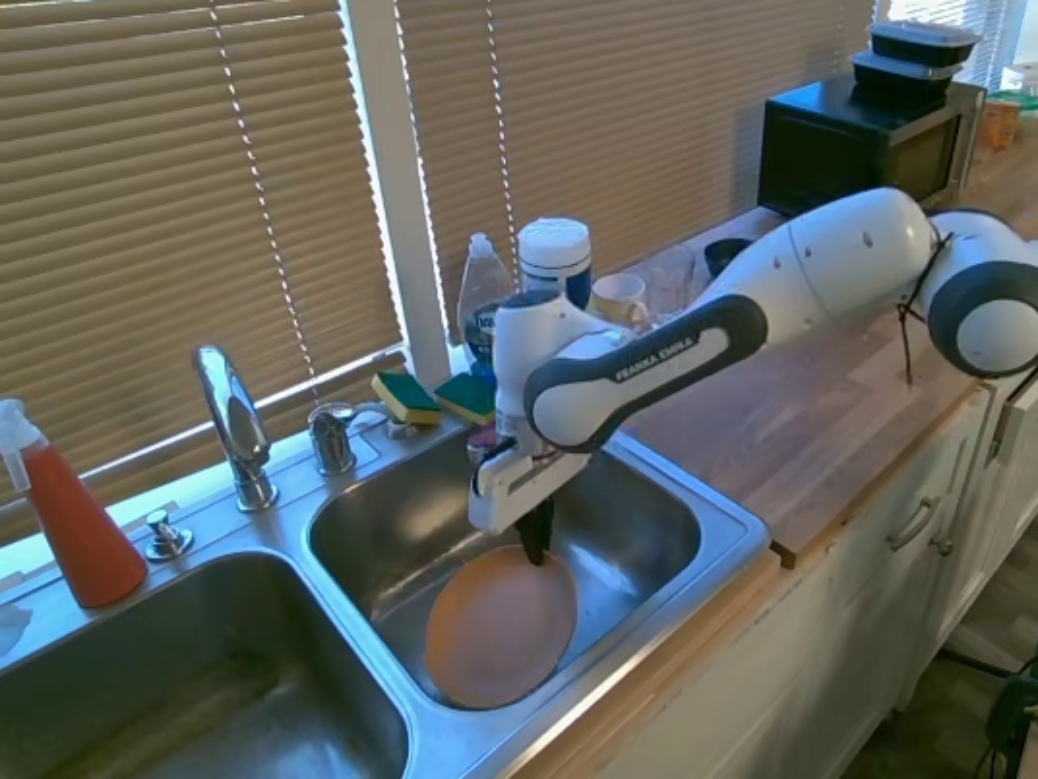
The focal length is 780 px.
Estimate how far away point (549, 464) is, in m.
0.947
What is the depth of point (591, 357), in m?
0.791
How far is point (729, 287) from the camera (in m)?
0.743
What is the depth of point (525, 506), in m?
0.915
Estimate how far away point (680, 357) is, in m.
0.740
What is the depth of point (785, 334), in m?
0.754
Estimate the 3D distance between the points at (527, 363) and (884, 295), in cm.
37.8
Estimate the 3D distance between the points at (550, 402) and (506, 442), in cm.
15.1
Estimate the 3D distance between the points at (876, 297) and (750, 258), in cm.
12.4
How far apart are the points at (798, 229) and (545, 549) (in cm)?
51.9
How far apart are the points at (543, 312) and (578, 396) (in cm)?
12.9
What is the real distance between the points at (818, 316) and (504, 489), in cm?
39.3
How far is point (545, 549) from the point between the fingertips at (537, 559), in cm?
2.0
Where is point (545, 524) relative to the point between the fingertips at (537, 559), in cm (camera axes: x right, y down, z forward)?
1.2, -5.0, -2.0
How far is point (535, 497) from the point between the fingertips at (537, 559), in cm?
11.3
